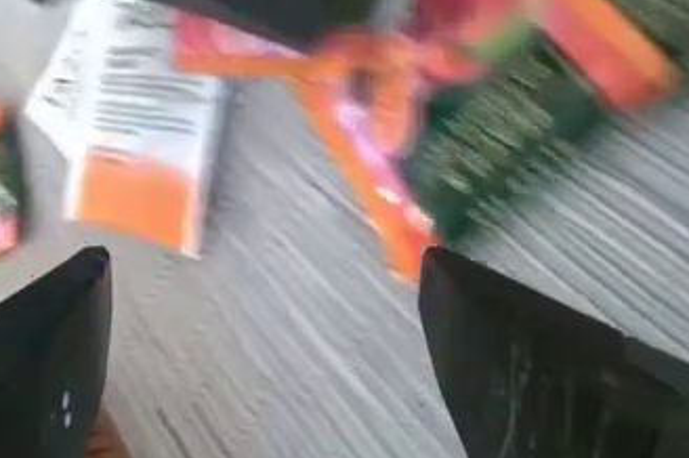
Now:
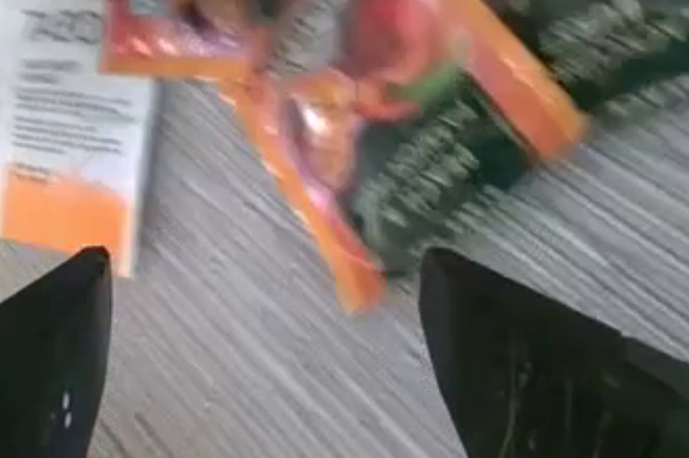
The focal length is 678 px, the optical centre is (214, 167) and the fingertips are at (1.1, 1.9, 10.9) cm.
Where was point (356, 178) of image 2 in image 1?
[419, 144]
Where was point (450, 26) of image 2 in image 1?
out of view
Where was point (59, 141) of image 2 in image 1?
[136, 123]
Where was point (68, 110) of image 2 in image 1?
[146, 92]
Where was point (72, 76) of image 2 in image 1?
[153, 61]
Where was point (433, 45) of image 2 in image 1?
[506, 3]
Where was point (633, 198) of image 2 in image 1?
out of view
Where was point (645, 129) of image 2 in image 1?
out of view
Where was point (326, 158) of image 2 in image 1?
[388, 127]
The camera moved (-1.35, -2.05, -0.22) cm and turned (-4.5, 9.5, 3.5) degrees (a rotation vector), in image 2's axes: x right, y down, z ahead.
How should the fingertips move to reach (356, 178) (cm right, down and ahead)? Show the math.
In image 1: (419, 144)
Lens distortion: small
Without the rotation = (419, 144) rotated by (4.5, -9.5, -3.5) degrees = (299, 83)
Parallax in y = 83 - 178 = -95 px
Pixels from centre = 83 - 167 = -84 px
Depth = (focal length * move down - pixels from centre * move ahead) / parallax = (678 * (-2.05) - (-84) * (-0.22)) / (-95) = (-1389.9 - 18.48) / (-95) = -1408.38 / (-95) = 14.8 cm
Right of the camera = (x - centre x) * depth / focal length = (356 - 214) * 14.8 / 678 = 3.1 cm
Down from the camera = (y - centre y) * depth / focal length = (178 - 167) * 14.8 / 678 = 0.2 cm
From the fingertips = (right, down, depth) - fingertips = (3.1, 0.2, 14.8) - (1.1, 1.9, 10.9) = (2.0, -1.7, 3.9) cm
Between the fingers? no
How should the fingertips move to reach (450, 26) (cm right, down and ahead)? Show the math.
In image 1: out of view, so can't triangulate
Depth by eye: about 13.8 cm
Right of the camera = (x - centre x) * depth / focal length = (450 - 214) * 13.8 / 678 = 4.8 cm
Down from the camera = (y - centre y) * depth / focal length = (26 - 167) * 13.8 / 678 = -2.9 cm
From the fingertips = (right, down, depth) - fingertips = (4.8, -2.9, 13.8) - (1.1, 1.9, 10.9) = (3.7, -4.8, 2.9) cm
Between the fingers? no
